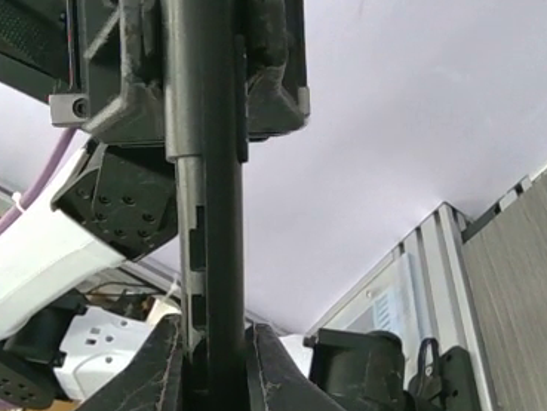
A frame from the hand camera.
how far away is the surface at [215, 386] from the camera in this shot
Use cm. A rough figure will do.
roughly 11 cm
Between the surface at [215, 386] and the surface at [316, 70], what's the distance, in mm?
roughly 588 mm
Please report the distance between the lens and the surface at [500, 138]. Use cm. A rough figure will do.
roughly 70 cm
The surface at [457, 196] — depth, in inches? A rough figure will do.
roughly 29 in
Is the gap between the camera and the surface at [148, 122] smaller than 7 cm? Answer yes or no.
no
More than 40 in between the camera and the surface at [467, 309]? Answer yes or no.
no
